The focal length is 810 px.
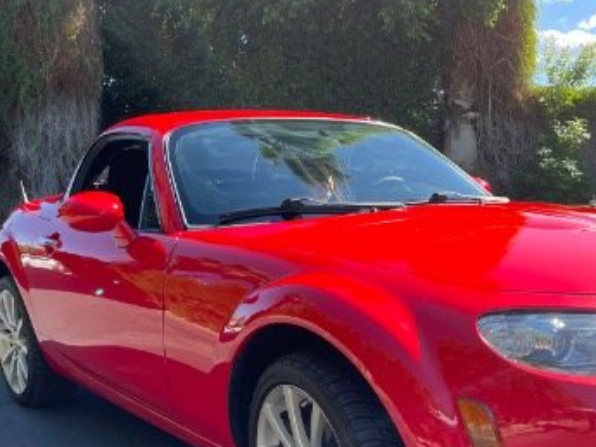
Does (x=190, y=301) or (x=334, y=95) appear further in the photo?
(x=334, y=95)

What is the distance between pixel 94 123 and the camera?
15340 mm

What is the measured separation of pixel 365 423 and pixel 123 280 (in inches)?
59.4

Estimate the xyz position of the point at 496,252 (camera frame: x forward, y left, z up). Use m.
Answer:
(2.31, -0.58, -0.08)

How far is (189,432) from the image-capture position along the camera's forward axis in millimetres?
3003

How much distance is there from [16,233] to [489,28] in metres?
11.7

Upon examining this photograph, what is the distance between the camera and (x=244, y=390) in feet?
8.89

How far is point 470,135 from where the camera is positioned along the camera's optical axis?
15265mm

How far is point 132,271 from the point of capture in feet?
10.7

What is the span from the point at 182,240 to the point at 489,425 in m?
1.47

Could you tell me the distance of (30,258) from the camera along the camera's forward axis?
433 cm

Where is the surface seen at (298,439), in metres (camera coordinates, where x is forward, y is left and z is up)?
(2.41, 0.00, -0.65)

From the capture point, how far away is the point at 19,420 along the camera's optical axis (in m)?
4.46

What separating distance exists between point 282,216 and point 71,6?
12895 mm

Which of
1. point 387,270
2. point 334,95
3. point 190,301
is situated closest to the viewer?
point 387,270

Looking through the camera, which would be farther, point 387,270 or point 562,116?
point 562,116

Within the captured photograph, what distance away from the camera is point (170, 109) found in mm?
17952

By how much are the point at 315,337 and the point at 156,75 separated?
16179 millimetres

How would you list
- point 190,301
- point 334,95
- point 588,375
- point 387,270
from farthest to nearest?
point 334,95
point 190,301
point 387,270
point 588,375

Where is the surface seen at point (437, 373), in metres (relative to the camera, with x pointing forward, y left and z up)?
(1.95, -0.34, -0.37)

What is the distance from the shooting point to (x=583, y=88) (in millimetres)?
16772

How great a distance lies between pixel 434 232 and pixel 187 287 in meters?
0.90

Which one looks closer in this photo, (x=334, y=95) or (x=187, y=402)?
(x=187, y=402)
